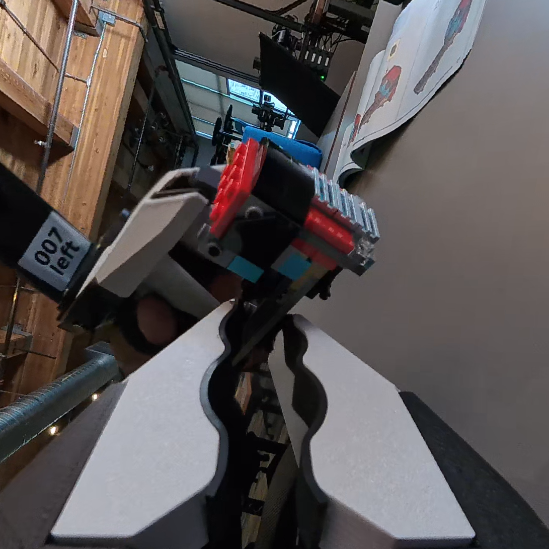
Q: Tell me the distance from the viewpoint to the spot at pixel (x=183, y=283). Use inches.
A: 7.0 in
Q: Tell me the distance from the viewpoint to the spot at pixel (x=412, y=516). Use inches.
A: 2.4 in
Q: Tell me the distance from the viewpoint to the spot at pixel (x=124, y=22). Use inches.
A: 195.9 in
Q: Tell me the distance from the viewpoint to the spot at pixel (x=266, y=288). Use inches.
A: 5.0 in
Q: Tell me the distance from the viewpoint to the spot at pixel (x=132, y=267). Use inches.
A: 6.3 in
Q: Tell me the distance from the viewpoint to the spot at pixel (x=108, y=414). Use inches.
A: 3.2 in
